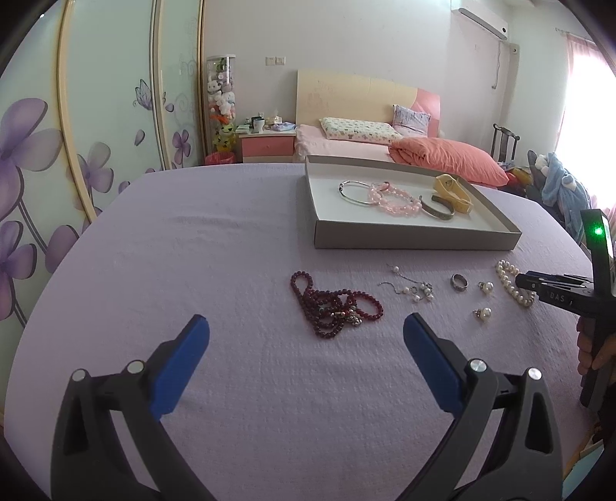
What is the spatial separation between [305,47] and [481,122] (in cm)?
222.7

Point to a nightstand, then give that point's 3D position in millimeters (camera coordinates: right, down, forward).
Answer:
(266, 145), at (-337, -873, 1783)

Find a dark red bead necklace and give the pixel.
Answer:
(330, 308)

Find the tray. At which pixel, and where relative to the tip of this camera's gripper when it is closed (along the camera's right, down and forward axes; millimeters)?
[415, 239], offset (120, -48, 113)

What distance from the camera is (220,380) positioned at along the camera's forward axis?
0.14 m

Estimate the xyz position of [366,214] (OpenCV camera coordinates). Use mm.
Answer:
(78, -50, 305)

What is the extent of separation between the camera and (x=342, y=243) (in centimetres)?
24.3

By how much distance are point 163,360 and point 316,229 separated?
18.5cm

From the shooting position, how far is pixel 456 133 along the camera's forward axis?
2.11 m

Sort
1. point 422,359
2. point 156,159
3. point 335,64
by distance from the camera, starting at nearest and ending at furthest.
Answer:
1. point 422,359
2. point 156,159
3. point 335,64

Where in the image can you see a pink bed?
(384, 143)

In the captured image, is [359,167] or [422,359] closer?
[422,359]

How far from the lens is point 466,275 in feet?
0.75

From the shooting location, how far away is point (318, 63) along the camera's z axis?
5.350ft

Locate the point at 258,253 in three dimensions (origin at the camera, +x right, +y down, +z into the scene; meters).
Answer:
(-0.050, 0.002, 0.236)

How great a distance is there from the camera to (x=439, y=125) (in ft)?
6.72

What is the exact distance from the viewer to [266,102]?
183.4 centimetres

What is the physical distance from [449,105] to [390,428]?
291.5 centimetres

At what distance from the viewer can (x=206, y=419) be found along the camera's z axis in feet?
0.37

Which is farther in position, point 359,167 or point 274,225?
point 359,167

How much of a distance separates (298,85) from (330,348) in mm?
2181
